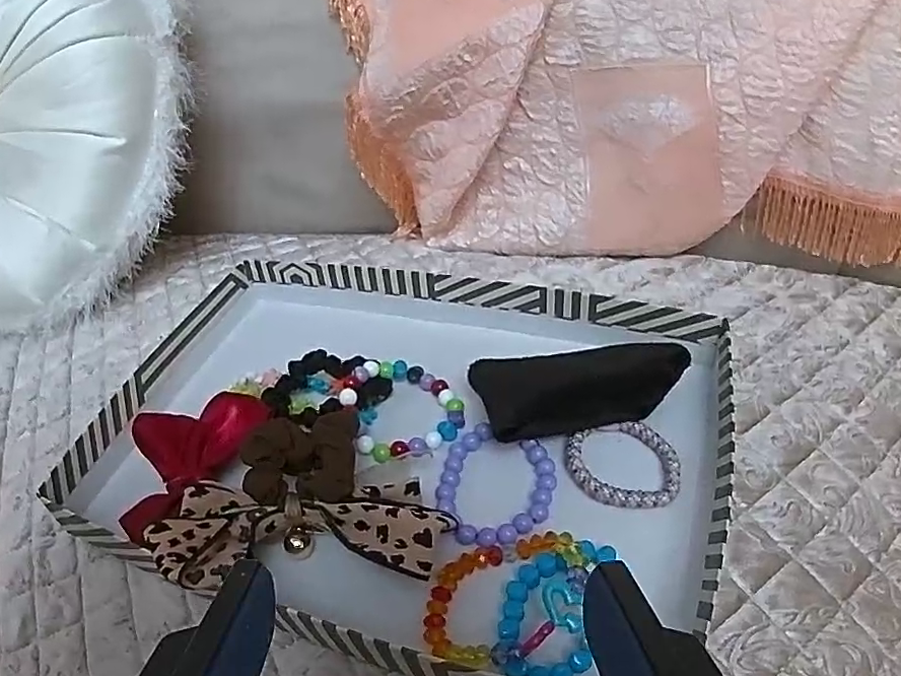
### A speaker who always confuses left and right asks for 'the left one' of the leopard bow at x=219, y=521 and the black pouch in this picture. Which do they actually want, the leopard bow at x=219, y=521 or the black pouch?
the black pouch

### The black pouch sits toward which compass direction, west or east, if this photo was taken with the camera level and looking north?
east

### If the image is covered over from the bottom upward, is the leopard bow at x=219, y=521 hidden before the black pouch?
yes

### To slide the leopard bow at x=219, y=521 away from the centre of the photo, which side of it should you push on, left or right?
right

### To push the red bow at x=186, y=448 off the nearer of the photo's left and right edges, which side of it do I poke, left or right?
right

